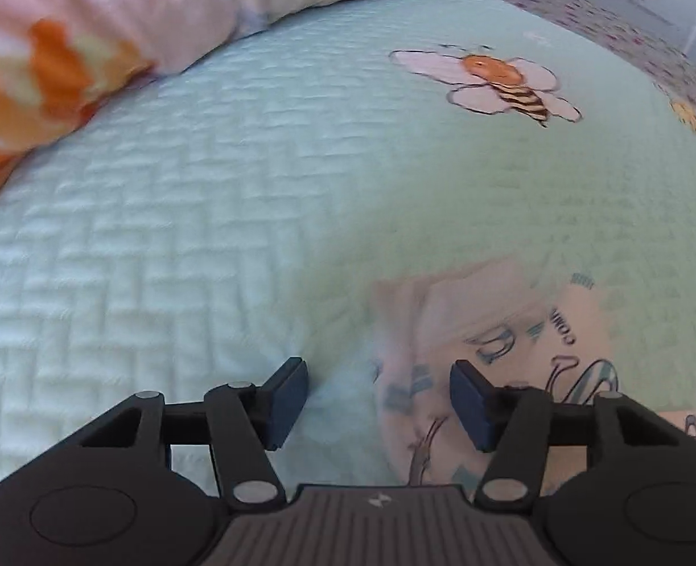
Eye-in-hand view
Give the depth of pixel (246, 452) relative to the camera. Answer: Pixel (246, 452) sits about 74 millimeters away.
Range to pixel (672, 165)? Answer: About 324 millimeters from the camera.
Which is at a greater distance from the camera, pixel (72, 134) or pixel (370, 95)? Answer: Pixel (370, 95) is further away.
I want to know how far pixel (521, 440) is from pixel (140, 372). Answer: Roughly 136 millimeters in a straight line.
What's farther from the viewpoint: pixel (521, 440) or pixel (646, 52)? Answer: The farther one is pixel (646, 52).
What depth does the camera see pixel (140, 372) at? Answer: About 148 millimeters.
